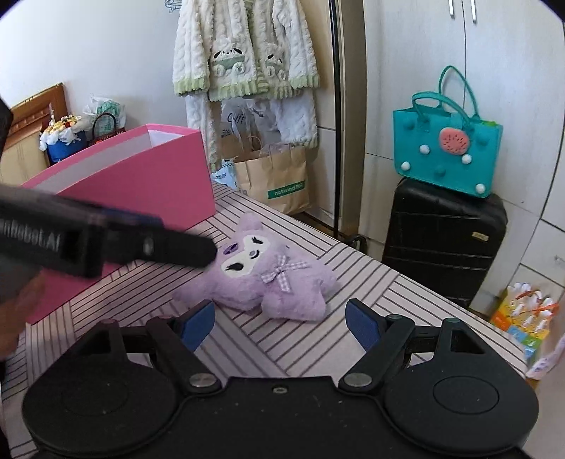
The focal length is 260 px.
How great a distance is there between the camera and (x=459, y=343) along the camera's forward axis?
0.238ft

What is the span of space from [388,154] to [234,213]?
0.75 metres

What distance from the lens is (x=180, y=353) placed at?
0.220 ft

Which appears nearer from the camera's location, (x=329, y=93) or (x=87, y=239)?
(x=87, y=239)

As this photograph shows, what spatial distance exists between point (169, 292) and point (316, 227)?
1221 millimetres

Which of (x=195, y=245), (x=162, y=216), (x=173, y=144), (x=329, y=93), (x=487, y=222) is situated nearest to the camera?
(x=195, y=245)

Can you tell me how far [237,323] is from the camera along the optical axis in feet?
0.64

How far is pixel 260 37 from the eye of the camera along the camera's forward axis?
0.76 m

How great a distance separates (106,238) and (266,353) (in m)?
0.13

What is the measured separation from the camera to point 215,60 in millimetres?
735

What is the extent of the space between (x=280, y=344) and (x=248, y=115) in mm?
1484

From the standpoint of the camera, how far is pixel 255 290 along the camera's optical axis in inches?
7.45

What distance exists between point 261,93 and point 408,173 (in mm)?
609

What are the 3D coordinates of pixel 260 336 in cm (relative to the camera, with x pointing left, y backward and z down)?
(1.4, -18.6, 6.7)

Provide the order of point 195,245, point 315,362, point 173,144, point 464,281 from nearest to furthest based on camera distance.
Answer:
point 195,245, point 315,362, point 173,144, point 464,281

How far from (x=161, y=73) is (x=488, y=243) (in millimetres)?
1654

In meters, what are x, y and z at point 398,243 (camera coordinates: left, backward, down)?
(-0.362, -0.746, -0.006)

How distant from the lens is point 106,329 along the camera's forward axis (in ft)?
0.24

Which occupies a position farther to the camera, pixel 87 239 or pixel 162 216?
pixel 162 216

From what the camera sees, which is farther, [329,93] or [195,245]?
[329,93]

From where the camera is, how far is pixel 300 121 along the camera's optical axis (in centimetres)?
108.9

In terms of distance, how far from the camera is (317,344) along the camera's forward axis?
17.7cm

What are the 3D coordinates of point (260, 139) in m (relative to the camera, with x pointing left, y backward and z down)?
(0.117, -1.499, -0.642)
